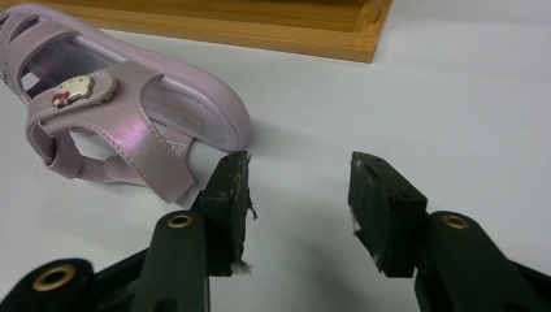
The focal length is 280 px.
- camera-to-point (393, 30) distance (mm): 217
- the little cat badge @ (73, 90) z distance from camera (mm): 110
- extra camera distance point (303, 178) compared to point (130, 155) (mm): 42
- deeper object, point (448, 57) vs point (46, 248): point (448, 57)
- point (393, 30) to the little cat badge @ (73, 90) dist (mm): 213
